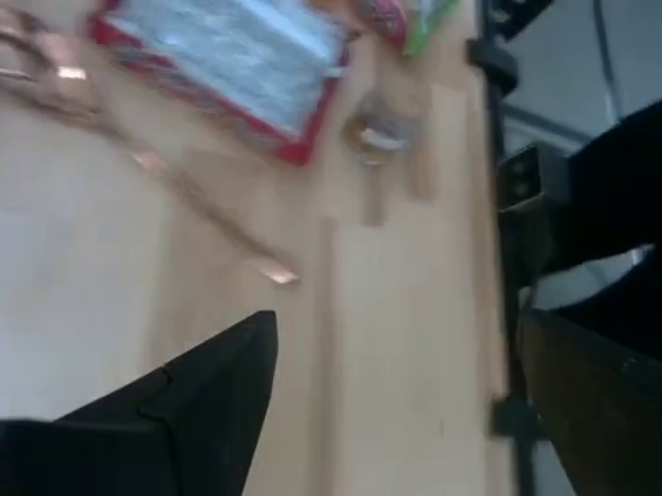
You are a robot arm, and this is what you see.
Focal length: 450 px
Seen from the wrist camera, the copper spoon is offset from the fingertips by 178 mm to the left.
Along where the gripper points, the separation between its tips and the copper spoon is 144 mm.
